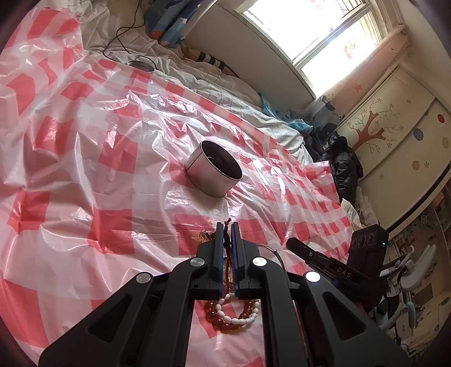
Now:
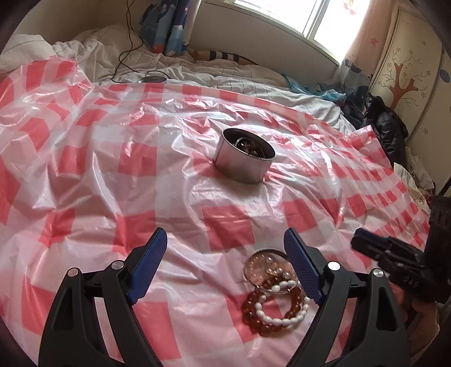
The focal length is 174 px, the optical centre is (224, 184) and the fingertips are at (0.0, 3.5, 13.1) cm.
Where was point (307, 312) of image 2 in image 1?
[257, 315]
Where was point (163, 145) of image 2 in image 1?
[143, 143]
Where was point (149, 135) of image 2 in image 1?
[132, 129]
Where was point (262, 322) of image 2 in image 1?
[223, 321]
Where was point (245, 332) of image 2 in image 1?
[209, 329]
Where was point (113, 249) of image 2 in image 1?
[89, 244]
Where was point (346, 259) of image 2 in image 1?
[286, 268]
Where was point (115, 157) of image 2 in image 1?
[99, 145]
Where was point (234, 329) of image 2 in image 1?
[200, 326]
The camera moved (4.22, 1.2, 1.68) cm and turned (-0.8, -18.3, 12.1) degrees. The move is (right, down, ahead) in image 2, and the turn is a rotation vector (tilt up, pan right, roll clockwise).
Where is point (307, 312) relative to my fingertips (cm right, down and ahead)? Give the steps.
Match in image 1: (257, 315)
Lens distortion: too large to triangulate
Depth by eye ~ 14.1 cm
Right of the camera ~ 9.6 cm
Down from the camera ~ 14.7 cm
Offset = (right, down, depth) - fingertips = (9.6, 14.7, 14.1) - (0.0, 3.5, 13.1) = (9.6, 11.2, 1.0) cm
Between the fingers? no
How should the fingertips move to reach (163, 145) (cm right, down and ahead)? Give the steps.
Match in image 1: (143, 143)
Lens distortion: too large to triangulate
Depth by eye ~ 25.2 cm
Right of the camera ~ -9.4 cm
Down from the camera ~ -5.9 cm
Offset = (right, down, depth) - fingertips = (-9.4, -5.9, 25.2) - (0.0, 3.5, 13.1) = (-9.4, -9.4, 12.1) cm
Between the fingers? no
